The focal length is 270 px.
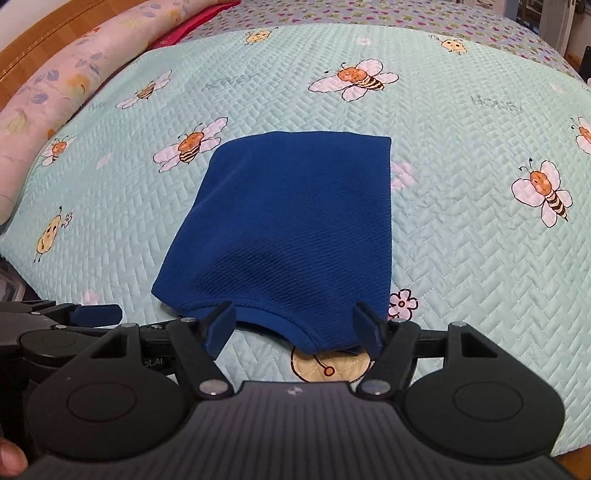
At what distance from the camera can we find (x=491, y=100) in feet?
1.272

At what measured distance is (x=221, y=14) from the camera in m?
1.033

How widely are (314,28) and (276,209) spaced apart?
72.6 centimetres

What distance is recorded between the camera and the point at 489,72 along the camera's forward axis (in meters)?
0.443

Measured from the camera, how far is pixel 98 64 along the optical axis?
614mm

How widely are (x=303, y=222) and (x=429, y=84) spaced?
422mm

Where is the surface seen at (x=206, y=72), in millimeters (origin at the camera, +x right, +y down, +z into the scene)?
(-234, -435, 588)

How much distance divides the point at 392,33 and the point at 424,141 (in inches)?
20.29

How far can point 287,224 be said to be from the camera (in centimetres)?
26.1

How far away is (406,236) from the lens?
284 mm

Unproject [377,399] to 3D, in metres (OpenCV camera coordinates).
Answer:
(0.019, 0.037, 0.055)

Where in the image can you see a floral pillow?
(54, 95)

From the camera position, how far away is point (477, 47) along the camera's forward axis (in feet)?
1.700

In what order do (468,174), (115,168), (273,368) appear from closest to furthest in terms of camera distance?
(273,368)
(468,174)
(115,168)

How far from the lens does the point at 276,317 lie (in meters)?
0.234

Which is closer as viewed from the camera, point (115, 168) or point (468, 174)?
point (468, 174)

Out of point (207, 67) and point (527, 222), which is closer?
point (527, 222)

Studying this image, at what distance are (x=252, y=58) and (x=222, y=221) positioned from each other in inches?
20.87
